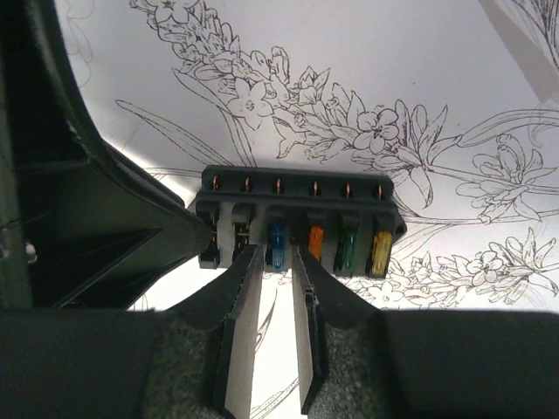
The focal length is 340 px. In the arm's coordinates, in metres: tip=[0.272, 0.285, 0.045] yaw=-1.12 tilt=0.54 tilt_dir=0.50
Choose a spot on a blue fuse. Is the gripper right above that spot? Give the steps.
Blue fuse: at (278, 243)
Spot straight below the gripper: (270, 246)
Gap right in the picture ~ 0.004 m
Gap up in the picture ~ 0.000 m
Picture right, in the arm's axes = (cos(yaw), sin(yaw)) = (cos(-1.12), sin(-1.12)) = (0.436, -0.900)
Picture up, in the arm's axes = (-sin(yaw), cos(yaw)) = (0.900, 0.436)
Move = gap right * picture right + gap up * picture up = 0.004 * (0.436, -0.900) + 0.000 * (0.900, 0.436) = (0.002, -0.004) m
Goal = tip + move = (0.272, 0.285) + (0.002, -0.004) = (0.274, 0.281) m
Length of the move = sqrt(0.002**2 + (-0.004)**2) = 0.004 m
Lined up (within 0.02 m)? 0.004 < 0.02, so yes
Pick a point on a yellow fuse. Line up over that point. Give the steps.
Yellow fuse: at (383, 239)
Spot straight below the gripper: (270, 246)
Gap right in the picture ~ 0.051 m
Gap up in the picture ~ 0.002 m
Picture right, in the arm's axes = (cos(yaw), sin(yaw)) = (cos(-1.12), sin(-1.12)) = (0.436, -0.900)
Picture up, in the arm's axes = (-sin(yaw), cos(yaw)) = (0.900, 0.436)
Move = gap right * picture right + gap up * picture up = 0.051 * (0.436, -0.900) + 0.002 * (0.900, 0.436) = (0.024, -0.045) m
Goal = tip + move = (0.272, 0.285) + (0.024, -0.045) = (0.296, 0.240) m
Length of the move = sqrt(0.024**2 + (-0.045)**2) = 0.051 m
Lined up before moving (within 0.02 m)? 0.051 >= 0.02, so no
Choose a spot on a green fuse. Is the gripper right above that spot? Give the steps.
Green fuse: at (346, 248)
Spot straight below the gripper: (270, 246)
Gap right in the picture ~ 0.034 m
Gap up in the picture ~ -0.002 m
Picture right, in the arm's axes = (cos(yaw), sin(yaw)) = (cos(-1.12), sin(-1.12)) = (0.436, -0.900)
Picture up, in the arm's axes = (-sin(yaw), cos(yaw)) = (0.900, 0.436)
Move = gap right * picture right + gap up * picture up = 0.034 * (0.436, -0.900) + (-0.002) * (0.900, 0.436) = (0.013, -0.031) m
Goal = tip + move = (0.272, 0.285) + (0.013, -0.031) = (0.285, 0.254) m
Length of the move = sqrt(0.013**2 + (-0.031)**2) = 0.034 m
Lined up (within 0.02 m)? 0.034 >= 0.02, so no
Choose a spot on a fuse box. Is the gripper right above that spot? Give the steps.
Fuse box: at (338, 214)
Spot straight below the gripper: (270, 246)
Gap right in the picture ~ 0.030 m
Gap up in the picture ~ 0.012 m
Picture right, in the arm's axes = (cos(yaw), sin(yaw)) = (cos(-1.12), sin(-1.12)) = (0.436, -0.900)
Picture up, in the arm's axes = (-sin(yaw), cos(yaw)) = (0.900, 0.436)
Move = gap right * picture right + gap up * picture up = 0.030 * (0.436, -0.900) + 0.012 * (0.900, 0.436) = (0.024, -0.022) m
Goal = tip + move = (0.272, 0.285) + (0.024, -0.022) = (0.296, 0.263) m
Length of the move = sqrt(0.024**2 + (-0.022)**2) = 0.033 m
Lined up (within 0.02 m)? 0.033 >= 0.02, so no
